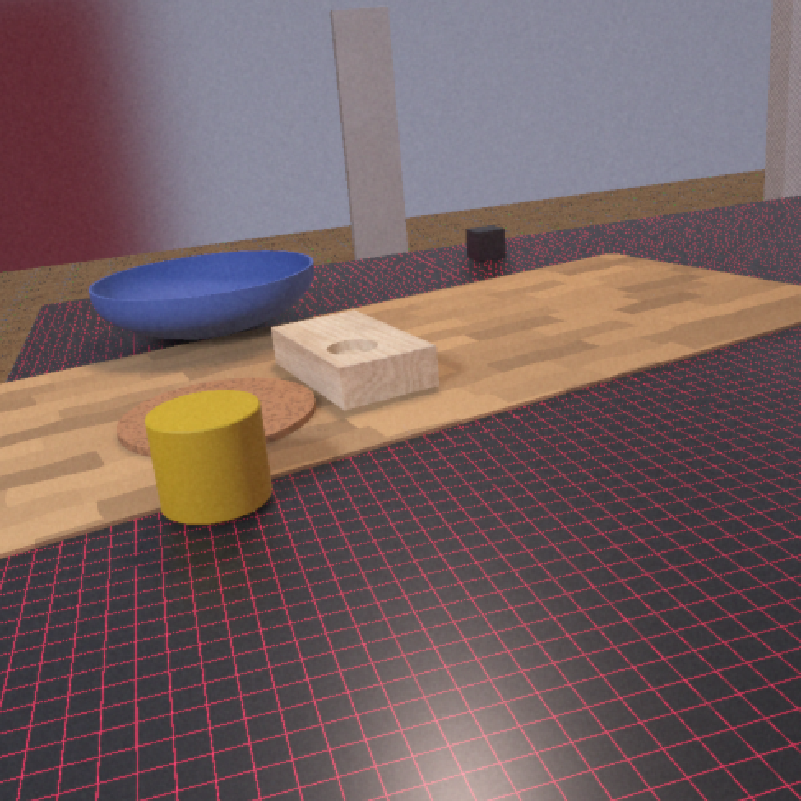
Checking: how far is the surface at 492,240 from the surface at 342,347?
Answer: Approx. 0.323 m.
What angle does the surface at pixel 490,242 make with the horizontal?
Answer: Approx. 90 deg.
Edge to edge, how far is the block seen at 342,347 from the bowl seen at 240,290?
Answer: Approx. 0.039 m.
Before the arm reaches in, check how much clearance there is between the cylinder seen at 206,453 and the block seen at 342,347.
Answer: Approx. 0.077 m.
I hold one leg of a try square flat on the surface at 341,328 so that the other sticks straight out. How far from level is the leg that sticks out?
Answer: Approx. 90 deg.
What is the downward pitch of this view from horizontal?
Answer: Approx. 20 deg.
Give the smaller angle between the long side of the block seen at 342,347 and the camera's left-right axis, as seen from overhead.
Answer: Approx. 62 deg.
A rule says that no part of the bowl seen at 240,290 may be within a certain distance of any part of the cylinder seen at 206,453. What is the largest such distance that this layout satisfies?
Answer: Approx. 0.180 m.
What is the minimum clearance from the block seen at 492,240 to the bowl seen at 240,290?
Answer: Approx. 0.182 m.
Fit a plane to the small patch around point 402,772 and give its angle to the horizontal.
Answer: Approx. 0 deg.
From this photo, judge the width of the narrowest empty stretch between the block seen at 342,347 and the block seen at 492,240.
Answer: Approx. 0.250 m.
